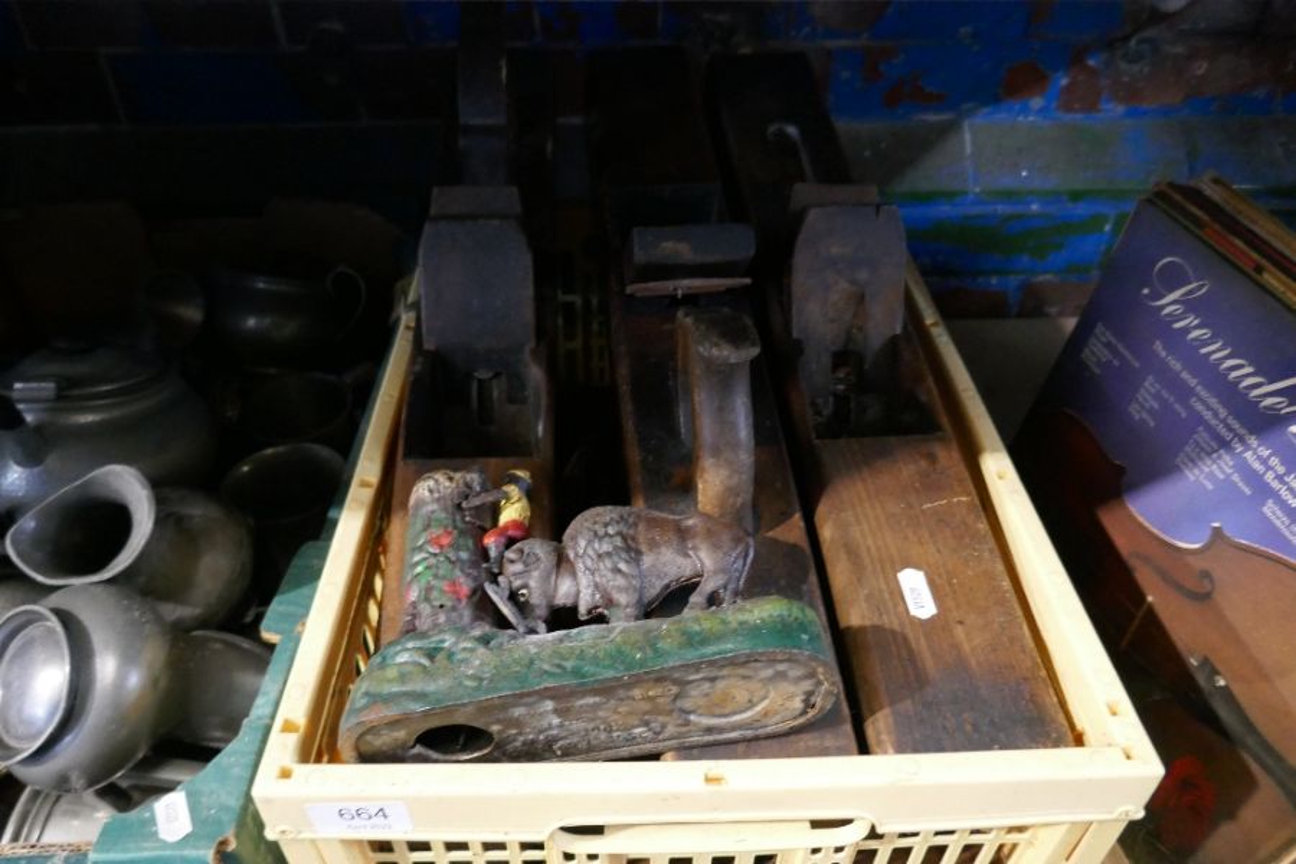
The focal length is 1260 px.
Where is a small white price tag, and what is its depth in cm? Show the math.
Location: (360, 817)
Edge pixels: (307, 812), (408, 817)
Size in pixels = √((408 − 307)² + (817 − 812)²) = 101 px
Physical size ≈ 3.7 cm
Depth = focal length × physical size / size in pixels = 1260 × 3.7 / 101 = 46.2 cm
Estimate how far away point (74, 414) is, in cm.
67.1
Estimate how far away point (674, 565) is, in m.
0.525
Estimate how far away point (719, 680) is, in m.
0.474
